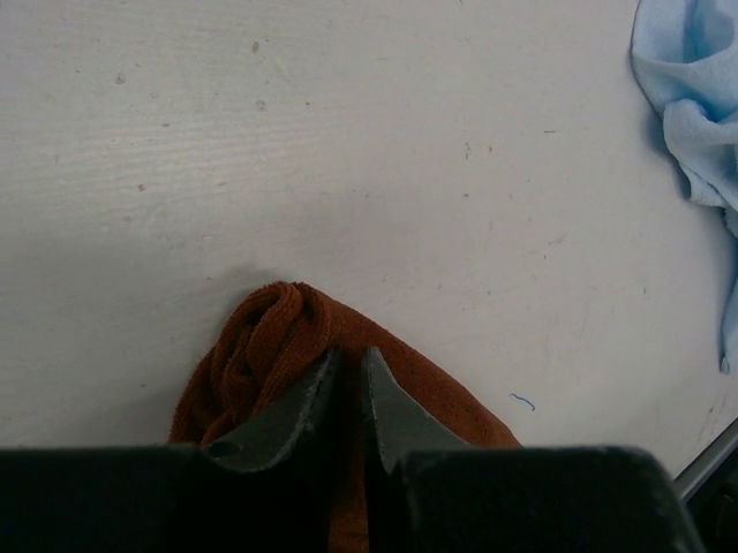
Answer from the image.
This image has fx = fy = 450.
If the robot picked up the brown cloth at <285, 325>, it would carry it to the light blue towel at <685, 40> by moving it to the right in the frame.
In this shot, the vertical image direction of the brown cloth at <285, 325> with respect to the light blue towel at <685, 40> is down.
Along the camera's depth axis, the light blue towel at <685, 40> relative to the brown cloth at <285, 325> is farther.
